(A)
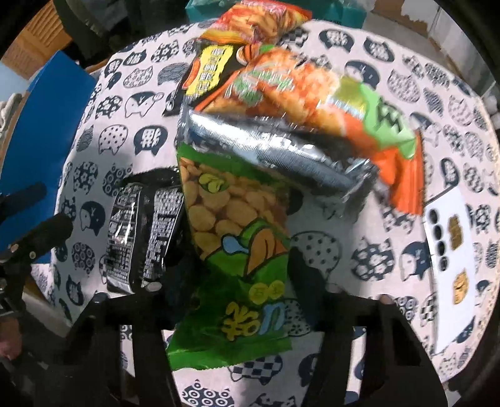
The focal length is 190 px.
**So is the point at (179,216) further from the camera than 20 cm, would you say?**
No.

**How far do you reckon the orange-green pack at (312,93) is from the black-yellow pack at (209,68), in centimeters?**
9.8 cm.

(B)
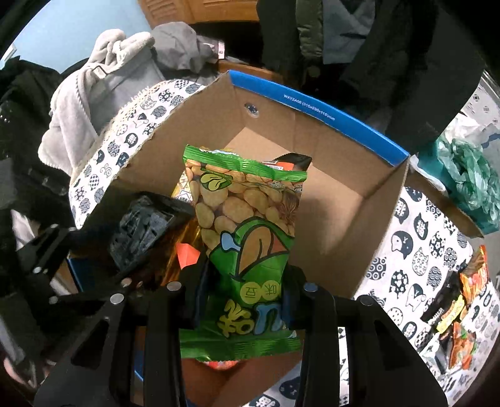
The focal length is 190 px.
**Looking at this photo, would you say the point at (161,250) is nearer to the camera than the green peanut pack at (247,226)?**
No.

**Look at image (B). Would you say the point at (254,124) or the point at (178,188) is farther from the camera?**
The point at (254,124).

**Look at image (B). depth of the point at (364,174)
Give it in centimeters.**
18.8 cm.

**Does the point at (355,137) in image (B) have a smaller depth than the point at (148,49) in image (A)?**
Yes.

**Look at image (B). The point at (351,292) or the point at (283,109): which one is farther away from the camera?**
The point at (283,109).

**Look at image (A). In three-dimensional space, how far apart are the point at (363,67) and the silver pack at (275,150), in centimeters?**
15.1 cm.

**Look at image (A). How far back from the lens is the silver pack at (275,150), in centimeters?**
11.0 cm.

